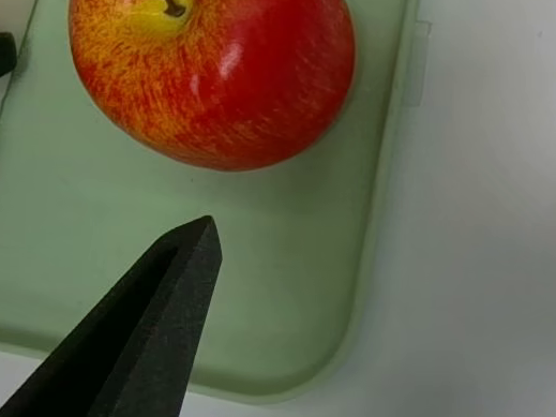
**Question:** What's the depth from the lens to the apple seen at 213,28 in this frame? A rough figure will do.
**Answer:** 19 cm

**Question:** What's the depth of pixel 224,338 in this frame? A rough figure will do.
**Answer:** 25 cm

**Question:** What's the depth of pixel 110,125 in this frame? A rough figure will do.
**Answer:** 28 cm

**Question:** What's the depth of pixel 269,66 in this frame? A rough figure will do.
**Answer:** 19 cm

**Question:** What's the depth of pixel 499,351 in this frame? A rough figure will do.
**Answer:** 22 cm

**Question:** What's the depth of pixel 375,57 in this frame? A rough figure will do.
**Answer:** 25 cm

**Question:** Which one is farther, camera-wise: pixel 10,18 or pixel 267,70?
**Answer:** Pixel 10,18

